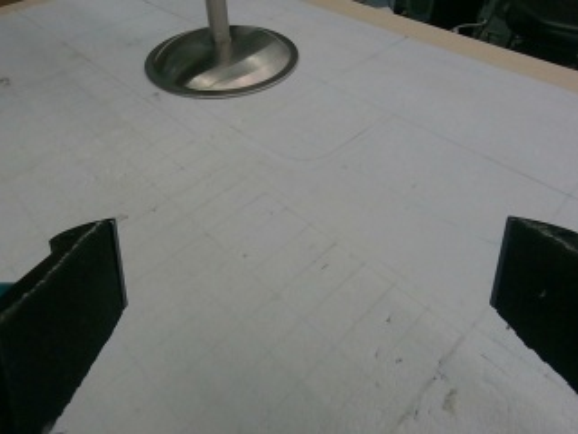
* **the spot at pixel (0, 20) camera depth:** 447 millimetres
* **camera-to-spot at pixel (293, 82) distance:** 349 millimetres
* **the spot at pixel (382, 295)-the spot at pixel (139, 170) closer to camera:** the spot at pixel (382, 295)
